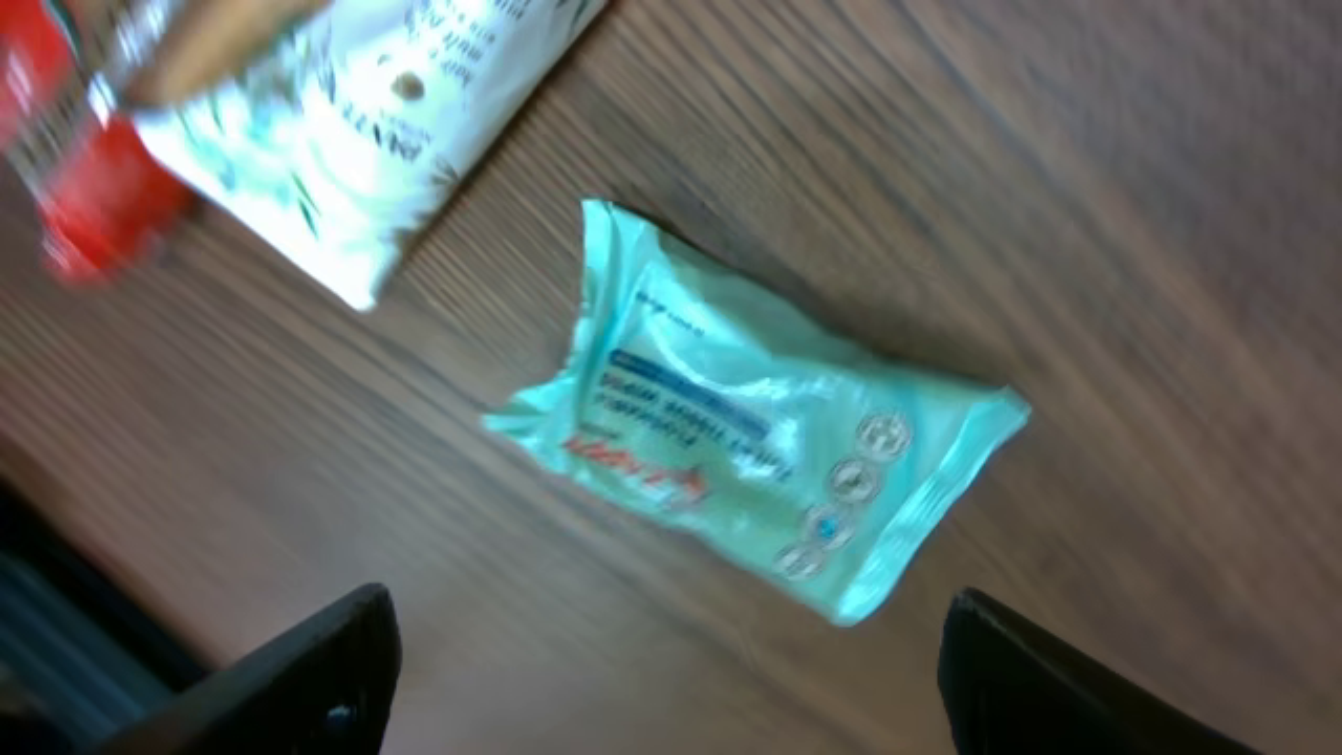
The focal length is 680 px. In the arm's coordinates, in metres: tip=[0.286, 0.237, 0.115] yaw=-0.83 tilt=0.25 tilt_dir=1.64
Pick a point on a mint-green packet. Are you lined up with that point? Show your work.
Mint-green packet: at (789, 447)
Going straight down, the gripper lands at: (735, 408)
Offset right in the image: about 0.015 m
Offset up in the image: about -0.011 m
Image right, in the arm's axes = (cos(yaw), sin(yaw)) = (cos(-0.83), sin(-0.83)) = (0.675, -0.738)
Image up, in the arm's axes = (-sin(yaw), cos(yaw)) = (0.738, 0.675)
Move = offset right * image right + offset up * image up = 0.015 * (0.675, -0.738) + (-0.011) * (0.738, 0.675) = (0.002, -0.018) m
Goal = tip + move = (0.286, 0.237) + (0.002, -0.018) = (0.288, 0.219) m
Distance to move = sqrt(0.002^2 + (-0.018)^2) = 0.018 m
Lined up (within 0.02 m)? 0.018 < 0.02, so yes
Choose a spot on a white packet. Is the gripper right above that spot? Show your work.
White packet: at (332, 145)
Going straight down, the gripper lands at: (735, 408)
Offset right in the image: about -0.107 m
Offset up in the image: about 0.068 m
Image right, in the arm's axes = (cos(yaw), sin(yaw)) = (cos(-0.83), sin(-0.83)) = (0.675, -0.738)
Image up, in the arm's axes = (-sin(yaw), cos(yaw)) = (0.738, 0.675)
Move = offset right * image right + offset up * image up = -0.107 * (0.675, -0.738) + 0.068 * (0.738, 0.675) = (-0.022, 0.125) m
Goal = tip + move = (0.286, 0.237) + (-0.022, 0.125) = (0.264, 0.362) m
Distance to move = sqrt((-0.022)^2 + 0.125^2) = 0.127 m
Lined up (within 0.02 m)? 0.127 >= 0.02, so no
